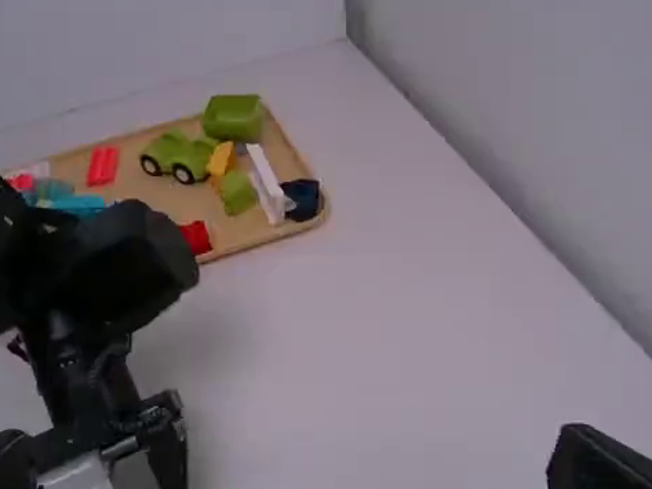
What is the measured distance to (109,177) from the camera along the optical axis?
640 mm

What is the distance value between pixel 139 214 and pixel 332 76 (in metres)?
0.54

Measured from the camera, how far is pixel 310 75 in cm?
79.9

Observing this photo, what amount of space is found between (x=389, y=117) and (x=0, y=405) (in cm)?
53.6

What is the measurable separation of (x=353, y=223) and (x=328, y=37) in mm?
428

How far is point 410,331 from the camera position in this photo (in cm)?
46.5

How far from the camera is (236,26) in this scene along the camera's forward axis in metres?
0.80

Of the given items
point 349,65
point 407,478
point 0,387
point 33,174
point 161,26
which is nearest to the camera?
point 407,478

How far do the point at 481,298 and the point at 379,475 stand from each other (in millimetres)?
186

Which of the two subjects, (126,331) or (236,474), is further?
(236,474)

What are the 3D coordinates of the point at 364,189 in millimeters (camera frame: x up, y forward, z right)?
(61, 604, 42)

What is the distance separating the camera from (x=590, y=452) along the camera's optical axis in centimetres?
8.4

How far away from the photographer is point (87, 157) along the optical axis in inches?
26.82

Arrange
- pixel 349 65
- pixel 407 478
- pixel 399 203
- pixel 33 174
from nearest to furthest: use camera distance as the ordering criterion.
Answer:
pixel 407 478 < pixel 399 203 < pixel 33 174 < pixel 349 65

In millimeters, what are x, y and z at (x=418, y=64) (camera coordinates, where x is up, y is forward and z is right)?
(236, 721, 120)

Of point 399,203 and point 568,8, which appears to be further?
point 399,203

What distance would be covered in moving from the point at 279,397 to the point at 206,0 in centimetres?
58.8

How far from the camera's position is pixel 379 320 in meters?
0.47

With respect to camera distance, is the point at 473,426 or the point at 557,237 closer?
the point at 473,426

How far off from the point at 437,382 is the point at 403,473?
0.08m

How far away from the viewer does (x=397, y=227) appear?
1.827 feet

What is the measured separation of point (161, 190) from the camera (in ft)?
2.04

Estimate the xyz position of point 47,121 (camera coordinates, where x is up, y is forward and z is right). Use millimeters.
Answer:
(179, 765, -406)
